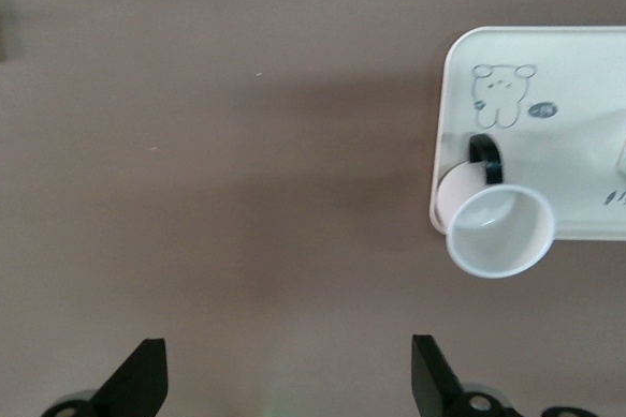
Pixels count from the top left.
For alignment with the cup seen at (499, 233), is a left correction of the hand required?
No.
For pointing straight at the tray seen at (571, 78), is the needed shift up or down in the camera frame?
up
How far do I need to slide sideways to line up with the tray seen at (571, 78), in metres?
0.253 right
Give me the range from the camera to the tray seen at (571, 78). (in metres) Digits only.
0.396
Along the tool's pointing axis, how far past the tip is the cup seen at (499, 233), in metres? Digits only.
0.280
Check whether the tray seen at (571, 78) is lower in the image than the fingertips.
No.
